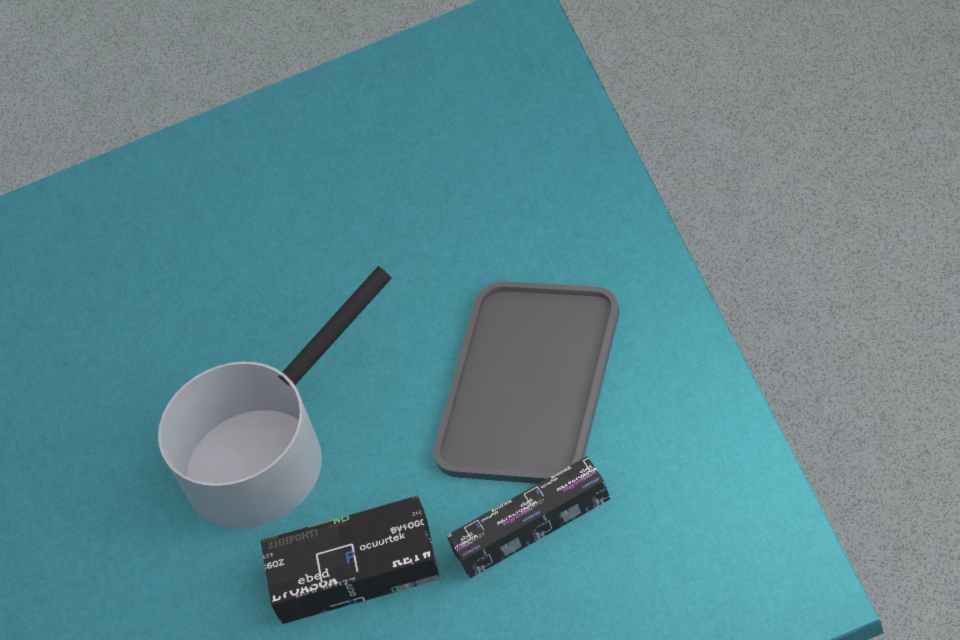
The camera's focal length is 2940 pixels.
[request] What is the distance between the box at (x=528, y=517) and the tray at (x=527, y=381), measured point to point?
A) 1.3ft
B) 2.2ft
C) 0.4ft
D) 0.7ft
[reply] D) 0.7ft
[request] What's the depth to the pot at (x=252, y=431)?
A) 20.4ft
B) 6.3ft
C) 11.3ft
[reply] C) 11.3ft
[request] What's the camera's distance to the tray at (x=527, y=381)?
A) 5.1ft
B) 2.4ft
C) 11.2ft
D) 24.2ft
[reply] C) 11.2ft
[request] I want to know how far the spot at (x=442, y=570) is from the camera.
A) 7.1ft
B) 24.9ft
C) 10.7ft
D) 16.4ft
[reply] C) 10.7ft
